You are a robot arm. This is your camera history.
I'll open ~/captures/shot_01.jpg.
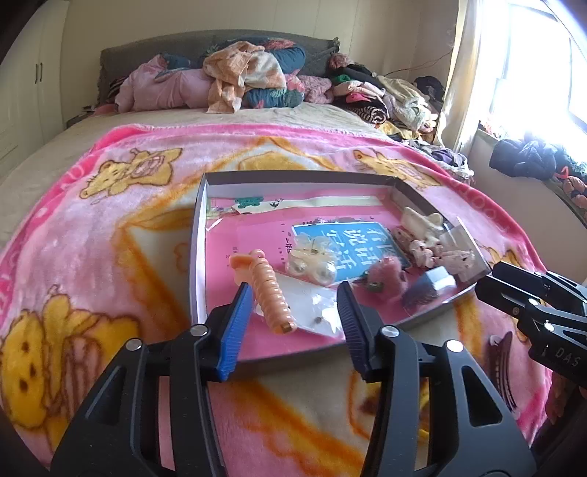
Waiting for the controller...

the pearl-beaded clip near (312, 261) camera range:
18.2 cm
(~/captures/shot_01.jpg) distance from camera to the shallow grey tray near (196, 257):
16.4 cm
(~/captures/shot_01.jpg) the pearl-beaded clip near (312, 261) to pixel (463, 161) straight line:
160.3 cm
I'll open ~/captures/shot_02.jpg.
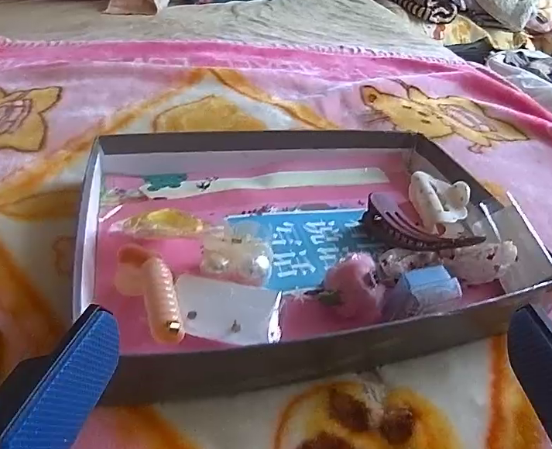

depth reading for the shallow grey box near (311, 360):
23.3 cm
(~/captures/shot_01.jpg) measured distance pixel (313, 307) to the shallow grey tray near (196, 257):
9.8 cm
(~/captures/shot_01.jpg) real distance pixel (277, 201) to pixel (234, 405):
23.8 cm
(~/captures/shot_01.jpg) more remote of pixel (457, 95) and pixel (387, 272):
pixel (457, 95)
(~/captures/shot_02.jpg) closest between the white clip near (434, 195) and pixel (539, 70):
the white clip near (434, 195)
